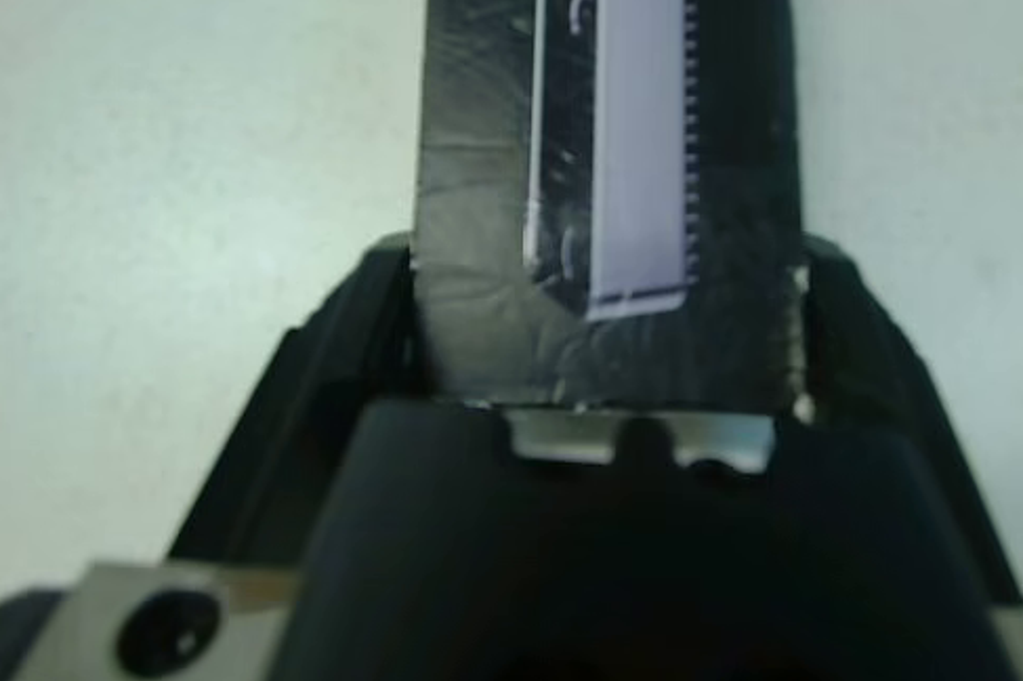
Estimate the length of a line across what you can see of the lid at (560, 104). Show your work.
Actual size ≈ 5.6 cm
Endpoints: (423, 104), (792, 104)
Size in pixels = 792 - 423 = 369 px
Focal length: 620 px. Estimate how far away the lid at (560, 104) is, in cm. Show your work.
Distance from the camera = focal length × actual size / size in pixels = 620 × 5.6 / 369 = 9.4 cm
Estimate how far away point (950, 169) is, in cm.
12.7
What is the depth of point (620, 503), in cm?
5.1
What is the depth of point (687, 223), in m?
0.09
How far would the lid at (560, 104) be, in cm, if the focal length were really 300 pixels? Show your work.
Distance from the camera = focal length × actual size / size in pixels = 300 × 5.6 / 369 = 4.6 cm
